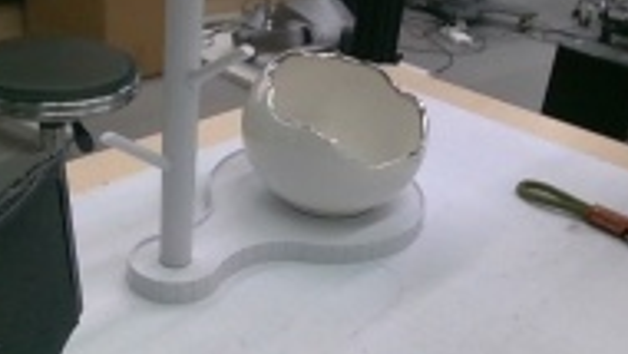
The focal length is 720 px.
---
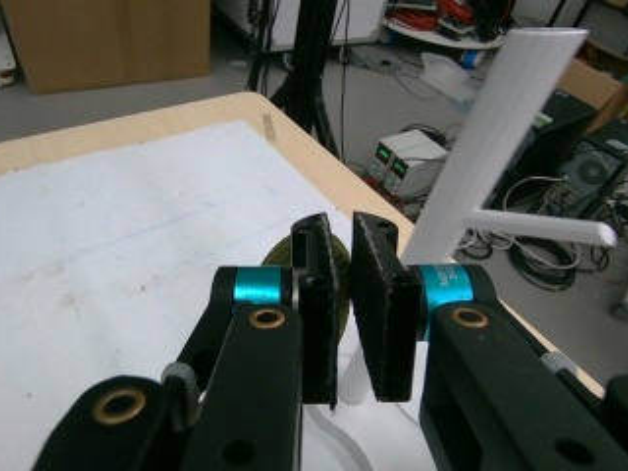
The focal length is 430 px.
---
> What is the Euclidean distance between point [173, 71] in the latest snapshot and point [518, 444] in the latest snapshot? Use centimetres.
203.5
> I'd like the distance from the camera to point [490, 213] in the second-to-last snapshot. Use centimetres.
59.3
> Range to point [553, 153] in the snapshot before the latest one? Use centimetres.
71.8
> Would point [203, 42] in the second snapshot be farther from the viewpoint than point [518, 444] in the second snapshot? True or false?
true
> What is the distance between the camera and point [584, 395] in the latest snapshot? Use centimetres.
6.3
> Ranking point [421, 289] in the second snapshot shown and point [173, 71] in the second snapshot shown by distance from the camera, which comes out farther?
point [173, 71] in the second snapshot shown
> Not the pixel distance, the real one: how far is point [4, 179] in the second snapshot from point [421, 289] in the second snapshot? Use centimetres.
46.2
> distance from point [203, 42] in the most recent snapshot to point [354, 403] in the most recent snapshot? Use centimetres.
184.5
